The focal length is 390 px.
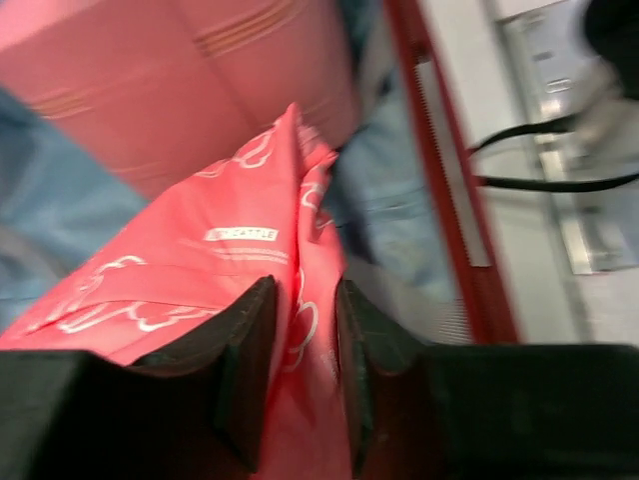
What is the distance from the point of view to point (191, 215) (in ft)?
0.587

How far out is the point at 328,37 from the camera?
0.231 m

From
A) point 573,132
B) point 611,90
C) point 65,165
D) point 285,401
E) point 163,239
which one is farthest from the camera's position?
point 65,165

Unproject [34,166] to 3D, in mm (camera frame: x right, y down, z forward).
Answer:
(-293, -75, 393)

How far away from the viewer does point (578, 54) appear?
27.0 cm

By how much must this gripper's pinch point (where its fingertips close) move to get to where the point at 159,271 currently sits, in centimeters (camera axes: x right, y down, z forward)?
(-5.9, -0.6, 0.8)

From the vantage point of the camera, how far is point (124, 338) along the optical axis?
0.458 ft

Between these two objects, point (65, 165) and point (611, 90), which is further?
point (65, 165)

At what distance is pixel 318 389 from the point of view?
129mm

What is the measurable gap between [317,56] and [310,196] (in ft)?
0.339

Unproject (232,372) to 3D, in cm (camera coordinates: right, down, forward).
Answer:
(-2.0, 3.0, 8.7)

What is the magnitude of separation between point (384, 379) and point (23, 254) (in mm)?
418

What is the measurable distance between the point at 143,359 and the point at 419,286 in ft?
0.598

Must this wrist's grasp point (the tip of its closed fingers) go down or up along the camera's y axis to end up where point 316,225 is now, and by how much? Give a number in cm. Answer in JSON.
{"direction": "up", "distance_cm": 2.5}

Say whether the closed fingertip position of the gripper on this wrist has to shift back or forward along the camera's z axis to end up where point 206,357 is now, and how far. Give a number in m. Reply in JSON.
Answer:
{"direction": "back", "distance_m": 0.072}

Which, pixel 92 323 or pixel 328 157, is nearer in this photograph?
pixel 92 323

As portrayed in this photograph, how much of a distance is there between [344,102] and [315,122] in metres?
0.024

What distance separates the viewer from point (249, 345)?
0.339ft

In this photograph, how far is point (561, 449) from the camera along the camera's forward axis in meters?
0.029

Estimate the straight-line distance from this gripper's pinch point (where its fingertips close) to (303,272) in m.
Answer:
0.007

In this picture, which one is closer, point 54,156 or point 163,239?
point 163,239

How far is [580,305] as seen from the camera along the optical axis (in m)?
0.251

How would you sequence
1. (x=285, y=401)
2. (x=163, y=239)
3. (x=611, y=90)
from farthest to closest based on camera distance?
(x=611, y=90) > (x=163, y=239) > (x=285, y=401)

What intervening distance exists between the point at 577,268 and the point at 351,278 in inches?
5.86

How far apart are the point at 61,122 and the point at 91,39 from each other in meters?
0.072

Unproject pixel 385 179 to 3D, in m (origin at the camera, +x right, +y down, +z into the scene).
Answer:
(0.041, -0.040, 0.259)

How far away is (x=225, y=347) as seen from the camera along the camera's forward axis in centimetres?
8.5
